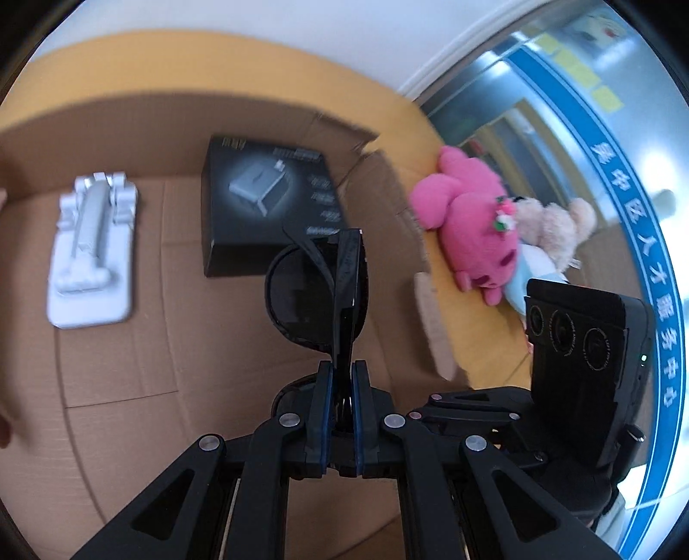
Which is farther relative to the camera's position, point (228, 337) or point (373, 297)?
point (373, 297)

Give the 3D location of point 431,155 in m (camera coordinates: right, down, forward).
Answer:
(0.191, -0.316, 0.504)

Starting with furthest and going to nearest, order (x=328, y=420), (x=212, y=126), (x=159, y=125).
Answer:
(x=212, y=126) → (x=159, y=125) → (x=328, y=420)

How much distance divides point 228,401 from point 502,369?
412 mm

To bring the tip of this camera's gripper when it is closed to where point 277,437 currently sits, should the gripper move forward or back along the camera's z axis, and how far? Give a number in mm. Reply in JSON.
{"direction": "back", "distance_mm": 61}

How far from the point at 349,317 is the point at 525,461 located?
0.10m

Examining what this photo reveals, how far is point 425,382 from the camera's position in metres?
0.20

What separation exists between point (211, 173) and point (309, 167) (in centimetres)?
8.0

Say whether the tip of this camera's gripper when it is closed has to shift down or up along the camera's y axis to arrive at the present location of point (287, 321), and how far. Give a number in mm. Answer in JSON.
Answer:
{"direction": "up", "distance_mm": 23}

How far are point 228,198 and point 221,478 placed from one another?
0.14 meters

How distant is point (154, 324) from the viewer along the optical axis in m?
0.14

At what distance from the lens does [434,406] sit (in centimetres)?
14.2

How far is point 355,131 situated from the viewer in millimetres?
201

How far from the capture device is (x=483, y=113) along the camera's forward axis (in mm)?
561

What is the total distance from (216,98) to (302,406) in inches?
7.65

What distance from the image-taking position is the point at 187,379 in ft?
0.45

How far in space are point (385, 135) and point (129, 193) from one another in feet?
1.39

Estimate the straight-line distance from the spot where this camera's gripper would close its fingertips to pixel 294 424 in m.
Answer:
0.06

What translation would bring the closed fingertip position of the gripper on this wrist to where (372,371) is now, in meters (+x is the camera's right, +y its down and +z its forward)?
(0.023, 0.027, 0.088)

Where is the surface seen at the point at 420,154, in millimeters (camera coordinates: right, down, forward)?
(154, -294, 469)

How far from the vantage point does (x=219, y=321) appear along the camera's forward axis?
0.531 feet

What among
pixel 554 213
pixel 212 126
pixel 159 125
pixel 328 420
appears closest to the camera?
pixel 328 420

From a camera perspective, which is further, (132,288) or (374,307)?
(374,307)

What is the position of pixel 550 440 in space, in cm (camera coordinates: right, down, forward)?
(10.2, 7.0, 8.7)

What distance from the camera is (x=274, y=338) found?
7.11 inches

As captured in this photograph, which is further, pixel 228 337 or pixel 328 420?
pixel 228 337

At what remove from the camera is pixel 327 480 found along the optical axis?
16.3cm
